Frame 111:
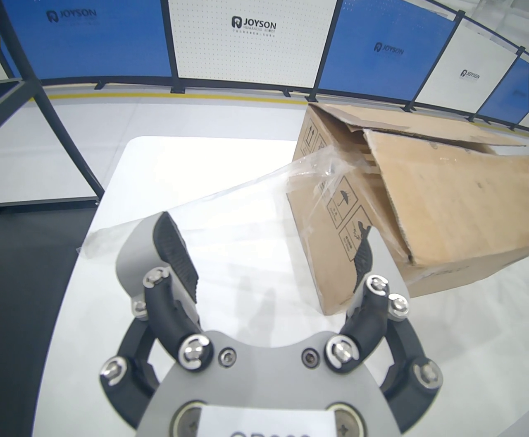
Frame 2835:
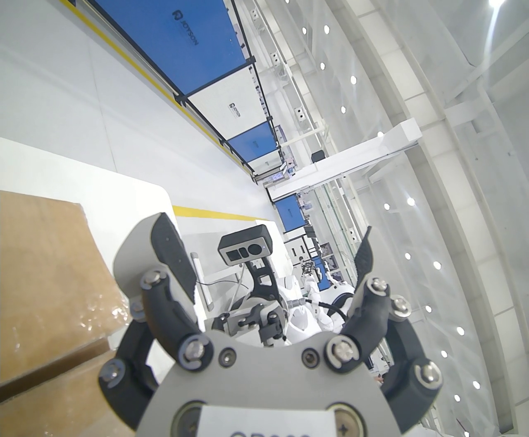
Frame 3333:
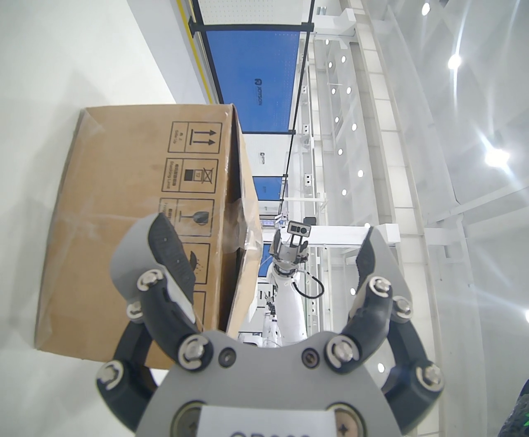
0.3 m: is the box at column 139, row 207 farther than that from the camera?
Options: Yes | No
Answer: No
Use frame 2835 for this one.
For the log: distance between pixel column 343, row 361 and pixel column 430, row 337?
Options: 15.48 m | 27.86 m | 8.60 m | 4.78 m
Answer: 8.60 m
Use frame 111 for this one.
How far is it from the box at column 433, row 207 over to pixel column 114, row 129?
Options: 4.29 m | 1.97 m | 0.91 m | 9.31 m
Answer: 1.97 m
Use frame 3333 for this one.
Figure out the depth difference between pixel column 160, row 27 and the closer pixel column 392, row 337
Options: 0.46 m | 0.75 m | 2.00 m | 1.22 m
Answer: 1.22 m
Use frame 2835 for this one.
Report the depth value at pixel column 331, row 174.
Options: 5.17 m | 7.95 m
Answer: 5.17 m
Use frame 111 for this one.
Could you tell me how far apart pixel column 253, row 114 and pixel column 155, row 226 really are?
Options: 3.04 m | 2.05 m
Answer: 2.05 m
